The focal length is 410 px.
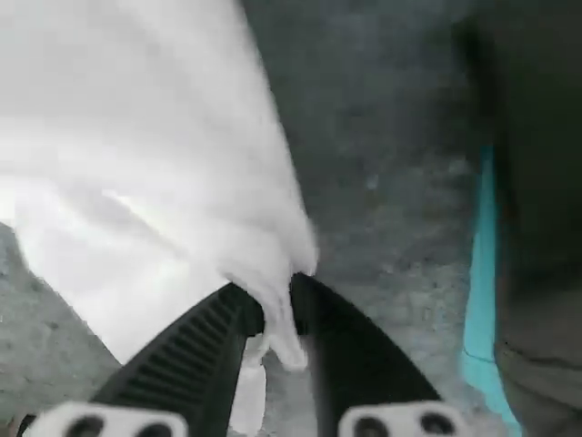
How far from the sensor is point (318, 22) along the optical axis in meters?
0.128

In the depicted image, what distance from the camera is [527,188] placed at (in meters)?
0.122

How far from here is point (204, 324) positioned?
4.09 inches

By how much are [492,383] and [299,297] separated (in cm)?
10.5

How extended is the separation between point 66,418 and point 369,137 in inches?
4.59

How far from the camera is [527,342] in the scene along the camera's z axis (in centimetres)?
13.6

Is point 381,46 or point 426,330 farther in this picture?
point 426,330

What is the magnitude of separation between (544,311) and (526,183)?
1.60 inches

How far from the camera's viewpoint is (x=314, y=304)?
0.383 feet

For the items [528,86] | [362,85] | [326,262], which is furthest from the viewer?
[326,262]

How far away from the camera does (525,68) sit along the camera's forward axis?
0.372 ft

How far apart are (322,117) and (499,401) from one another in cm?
14.3

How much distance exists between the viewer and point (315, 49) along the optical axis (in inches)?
5.19

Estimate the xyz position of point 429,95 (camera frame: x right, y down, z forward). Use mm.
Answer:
(43, -41, 135)

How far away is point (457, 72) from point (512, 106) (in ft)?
0.075

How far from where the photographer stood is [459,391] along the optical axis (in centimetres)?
20.6

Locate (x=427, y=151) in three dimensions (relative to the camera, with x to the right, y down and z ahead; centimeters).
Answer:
(4.5, -2.4, 14.5)

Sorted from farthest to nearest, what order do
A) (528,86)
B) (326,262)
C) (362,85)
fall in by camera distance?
(326,262) > (362,85) > (528,86)

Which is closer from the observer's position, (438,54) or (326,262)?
(438,54)

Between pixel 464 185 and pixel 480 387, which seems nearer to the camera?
pixel 464 185

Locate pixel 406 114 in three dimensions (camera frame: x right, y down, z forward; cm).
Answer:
(3.6, -3.5, 13.9)

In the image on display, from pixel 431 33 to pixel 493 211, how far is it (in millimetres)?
60

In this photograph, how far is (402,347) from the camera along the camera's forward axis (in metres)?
0.194
